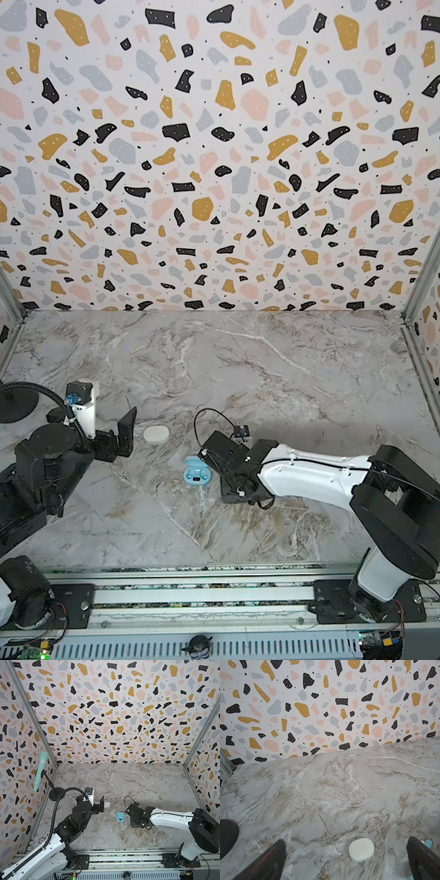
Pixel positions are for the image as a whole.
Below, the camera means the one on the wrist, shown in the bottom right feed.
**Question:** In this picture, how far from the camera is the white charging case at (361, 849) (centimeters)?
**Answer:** Estimated at 28.0 cm.

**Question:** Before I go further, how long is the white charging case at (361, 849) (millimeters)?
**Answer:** It measures roughly 59 mm.

